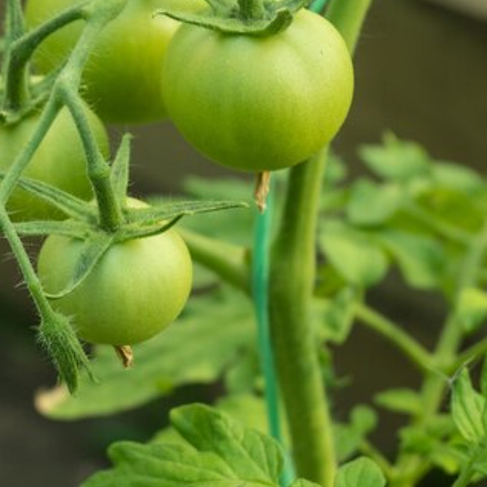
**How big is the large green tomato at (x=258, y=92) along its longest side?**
I make the large green tomato at (x=258, y=92) about 1.9in.

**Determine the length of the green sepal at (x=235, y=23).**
It measures roughly 1.4in.

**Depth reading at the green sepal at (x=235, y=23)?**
It's roughly 21.1in from the lens.

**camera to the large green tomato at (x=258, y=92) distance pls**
Roughly 20.9in.

